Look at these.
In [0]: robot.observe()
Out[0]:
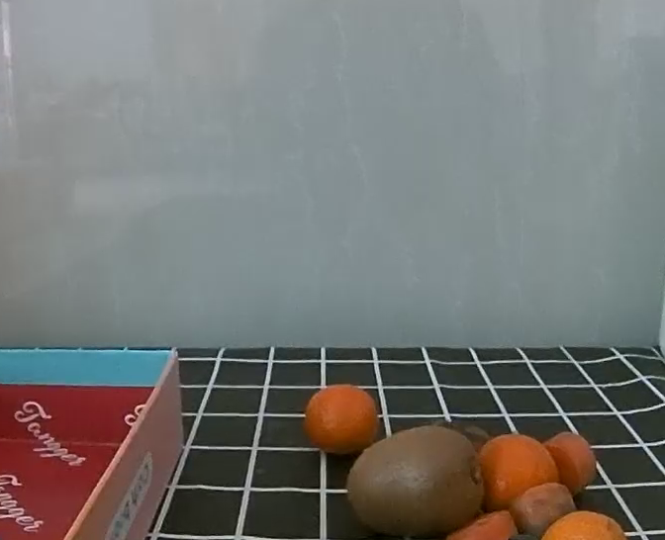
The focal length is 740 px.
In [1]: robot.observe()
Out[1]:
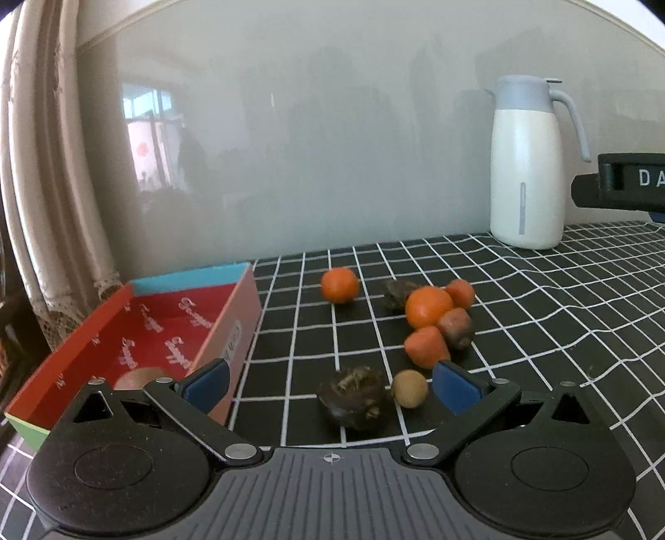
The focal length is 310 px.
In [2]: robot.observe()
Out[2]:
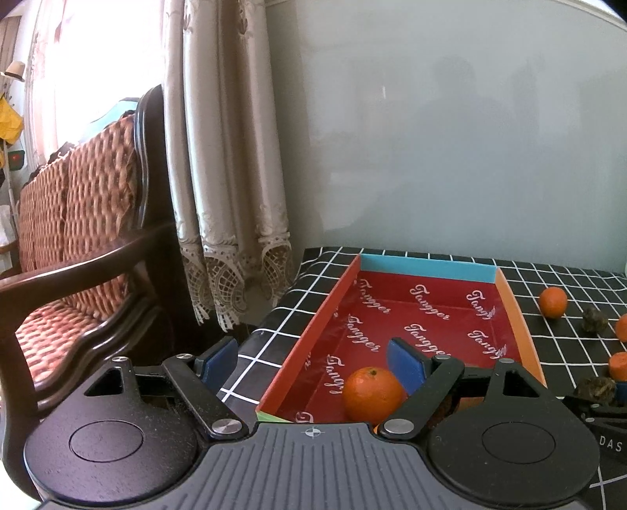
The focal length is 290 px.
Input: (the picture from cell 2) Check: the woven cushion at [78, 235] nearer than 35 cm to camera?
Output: Nope.
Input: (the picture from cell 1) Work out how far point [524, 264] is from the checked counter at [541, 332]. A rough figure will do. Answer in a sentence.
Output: Point [524, 264] and the checked counter at [541, 332] sit about 15 cm from each other.
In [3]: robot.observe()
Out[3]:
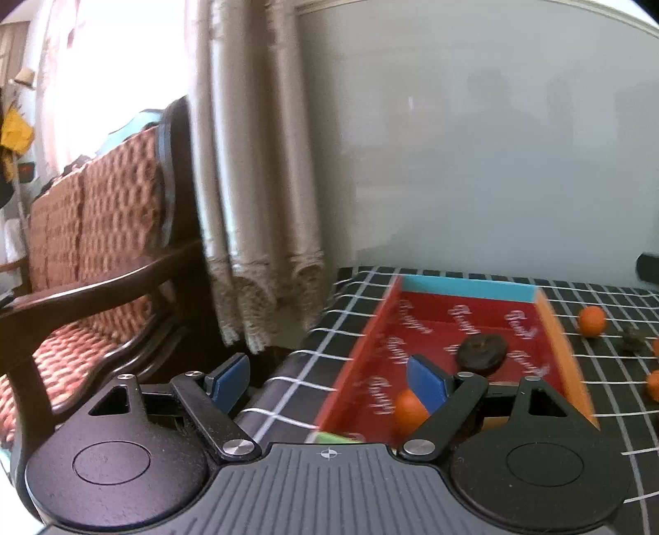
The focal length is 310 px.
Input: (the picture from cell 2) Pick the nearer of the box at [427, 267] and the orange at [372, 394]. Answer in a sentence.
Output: Between the box at [427, 267] and the orange at [372, 394], the one closer to the camera is the orange.
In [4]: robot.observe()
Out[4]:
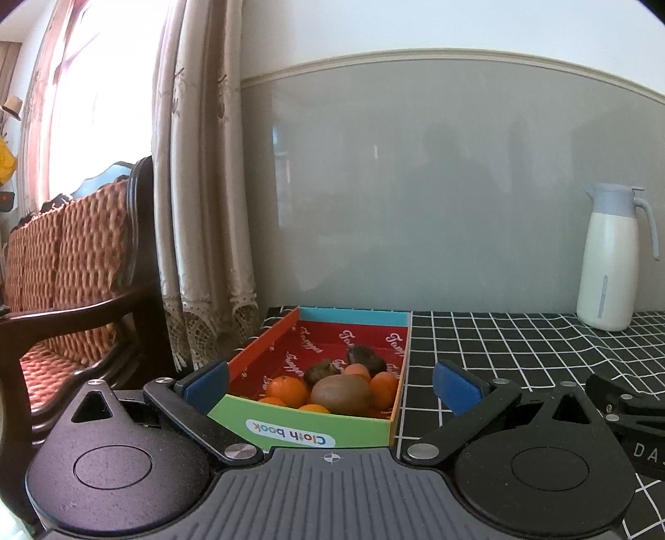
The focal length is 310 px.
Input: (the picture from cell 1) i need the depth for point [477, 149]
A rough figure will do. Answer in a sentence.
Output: Looking through the camera, point [477, 149] is about 45 cm away.
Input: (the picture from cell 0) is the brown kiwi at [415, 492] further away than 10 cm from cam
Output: Yep.
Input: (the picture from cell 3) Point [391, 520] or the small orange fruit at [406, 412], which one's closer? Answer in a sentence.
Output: Of the small orange fruit at [406, 412] and point [391, 520], nearest the camera position is point [391, 520].
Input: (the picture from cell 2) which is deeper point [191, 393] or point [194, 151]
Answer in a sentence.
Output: Ranking point [191, 393] and point [194, 151] by depth, the farther comes out as point [194, 151].
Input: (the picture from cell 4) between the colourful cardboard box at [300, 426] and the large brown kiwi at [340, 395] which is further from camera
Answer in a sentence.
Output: Depth comparison of the colourful cardboard box at [300, 426] and the large brown kiwi at [340, 395]: the farther is the large brown kiwi.
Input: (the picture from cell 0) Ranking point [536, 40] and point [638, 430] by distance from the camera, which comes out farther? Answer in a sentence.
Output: Out of point [536, 40] and point [638, 430], the one further from the camera is point [536, 40].
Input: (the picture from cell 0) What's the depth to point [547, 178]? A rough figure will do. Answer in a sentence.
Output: Seen from the camera, point [547, 178] lies at a depth of 58 cm.
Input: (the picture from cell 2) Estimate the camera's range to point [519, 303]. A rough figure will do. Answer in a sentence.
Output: Point [519, 303] lies at roughly 31 cm from the camera.
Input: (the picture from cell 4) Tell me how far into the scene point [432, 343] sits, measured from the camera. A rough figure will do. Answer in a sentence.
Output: In camera coordinates, point [432, 343] has a depth of 45 cm.
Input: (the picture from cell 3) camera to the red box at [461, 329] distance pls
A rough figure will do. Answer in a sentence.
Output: The range from the camera to the red box at [461, 329] is 32 cm.
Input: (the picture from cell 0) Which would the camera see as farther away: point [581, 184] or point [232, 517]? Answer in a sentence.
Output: Checking point [581, 184] against point [232, 517], the farther from the camera turns out to be point [581, 184].
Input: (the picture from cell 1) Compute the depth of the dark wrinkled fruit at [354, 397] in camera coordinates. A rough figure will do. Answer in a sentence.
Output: The camera sees the dark wrinkled fruit at [354, 397] at a depth of 18 cm.
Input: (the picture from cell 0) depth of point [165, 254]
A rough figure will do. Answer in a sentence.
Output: The estimated depth of point [165, 254] from the camera is 59 cm.
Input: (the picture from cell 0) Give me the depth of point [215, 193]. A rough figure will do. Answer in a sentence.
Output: The distance from the camera to point [215, 193] is 58 cm.
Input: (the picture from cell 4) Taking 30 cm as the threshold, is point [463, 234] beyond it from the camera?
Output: Yep.
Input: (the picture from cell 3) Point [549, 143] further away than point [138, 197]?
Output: Nope.
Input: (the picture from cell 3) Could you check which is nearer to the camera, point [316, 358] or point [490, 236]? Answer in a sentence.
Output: Between point [316, 358] and point [490, 236], the one closer to the camera is point [316, 358].
